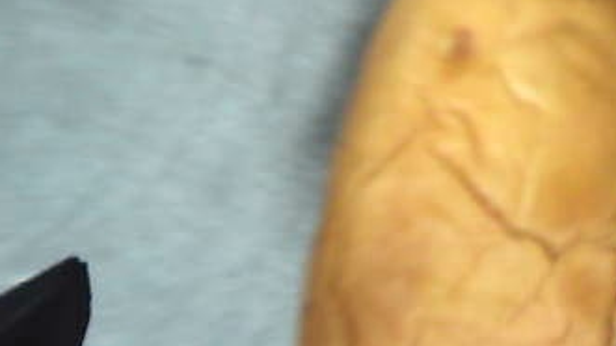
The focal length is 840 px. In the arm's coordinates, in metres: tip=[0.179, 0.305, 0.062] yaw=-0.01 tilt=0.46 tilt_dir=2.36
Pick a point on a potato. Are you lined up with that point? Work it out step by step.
Potato: at (503, 153)
Spot straight below the gripper: (393, 282)
Error right in the image ~ 0.017 m
Error up in the image ~ 0.021 m
Image right, in the arm's axes = (cos(yaw), sin(yaw)) = (cos(-0.01), sin(-0.01)) = (1.000, -0.010)
Image up, in the arm's axes = (-sin(yaw), cos(yaw)) = (0.010, 1.000)
Move = error right * image right + error up * image up = 0.017 * (1.000, -0.010) + 0.021 * (0.010, 1.000) = (0.017, 0.021) m
Goal = tip + move = (0.179, 0.305) + (0.017, 0.021) = (0.196, 0.326) m
Length of the move = sqrt(0.017**2 + 0.021**2) = 0.027 m
Lined up (within 0.02 m)? 0.027 >= 0.02, so no
